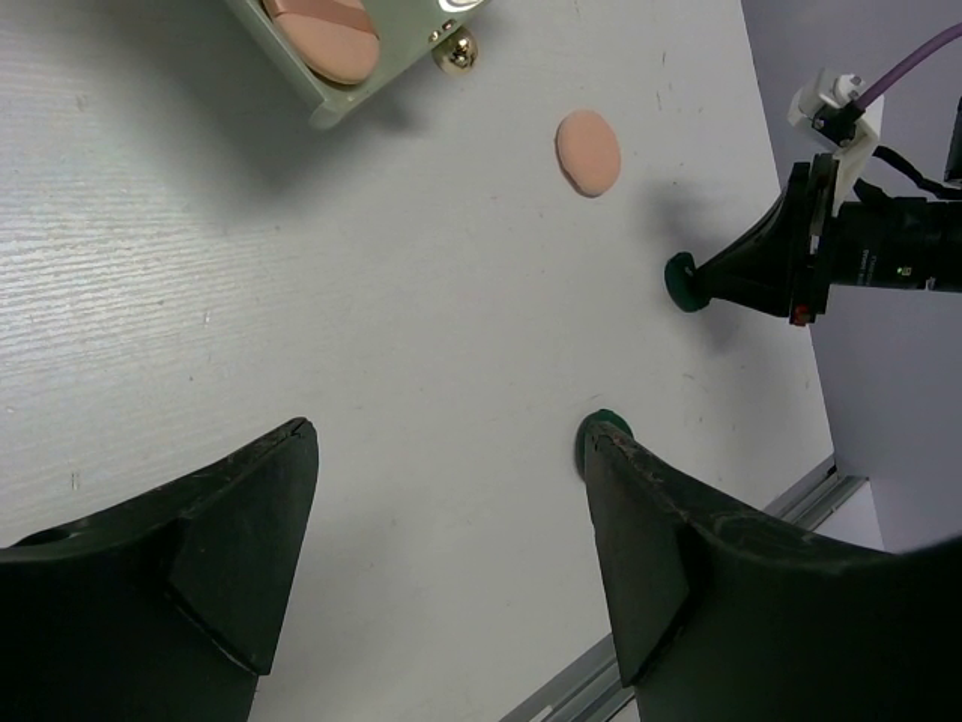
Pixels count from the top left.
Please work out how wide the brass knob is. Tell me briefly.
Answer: Around 2.1 centimeters, I'd say.
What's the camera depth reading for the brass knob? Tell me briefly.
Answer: 28.3 centimeters, roughly.
